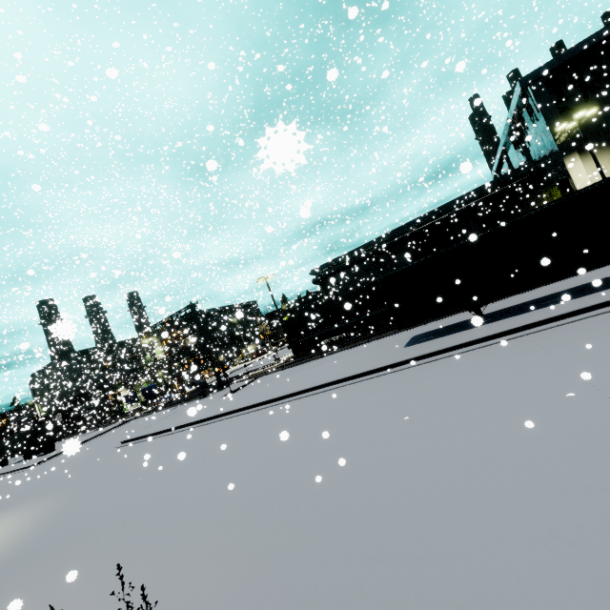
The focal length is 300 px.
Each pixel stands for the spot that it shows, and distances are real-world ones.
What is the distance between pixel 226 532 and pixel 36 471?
99.7 ft

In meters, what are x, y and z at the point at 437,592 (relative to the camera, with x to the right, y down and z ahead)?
(1.36, 2.95, 3.13)

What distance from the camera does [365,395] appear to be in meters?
10.8

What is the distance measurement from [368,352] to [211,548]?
13580 mm

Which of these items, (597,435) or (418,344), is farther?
(418,344)

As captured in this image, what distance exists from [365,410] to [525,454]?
492 centimetres

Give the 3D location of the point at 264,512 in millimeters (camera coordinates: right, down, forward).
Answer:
(-779, 3985, 5863)

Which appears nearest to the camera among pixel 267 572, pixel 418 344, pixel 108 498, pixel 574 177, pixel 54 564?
pixel 267 572

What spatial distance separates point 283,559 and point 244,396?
15481 millimetres

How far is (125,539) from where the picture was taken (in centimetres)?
699

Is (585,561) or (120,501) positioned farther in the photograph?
(120,501)

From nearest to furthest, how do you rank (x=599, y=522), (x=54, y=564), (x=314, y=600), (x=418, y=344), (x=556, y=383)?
1. (x=599, y=522)
2. (x=314, y=600)
3. (x=556, y=383)
4. (x=54, y=564)
5. (x=418, y=344)

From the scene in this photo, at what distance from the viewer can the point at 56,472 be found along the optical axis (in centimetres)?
2081

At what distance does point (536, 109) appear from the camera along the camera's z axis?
26.6 meters

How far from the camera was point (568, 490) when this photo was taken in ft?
12.2

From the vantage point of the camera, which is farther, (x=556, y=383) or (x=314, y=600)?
(x=556, y=383)

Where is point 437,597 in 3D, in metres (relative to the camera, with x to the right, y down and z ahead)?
(1.34, 2.95, 3.08)

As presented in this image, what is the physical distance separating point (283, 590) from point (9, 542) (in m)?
12.0

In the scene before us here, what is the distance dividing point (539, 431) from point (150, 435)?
2104cm

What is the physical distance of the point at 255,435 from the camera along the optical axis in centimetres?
1114

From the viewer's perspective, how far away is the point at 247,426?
42.1 ft

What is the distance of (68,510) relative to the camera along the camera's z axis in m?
11.0

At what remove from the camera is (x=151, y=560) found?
574 centimetres
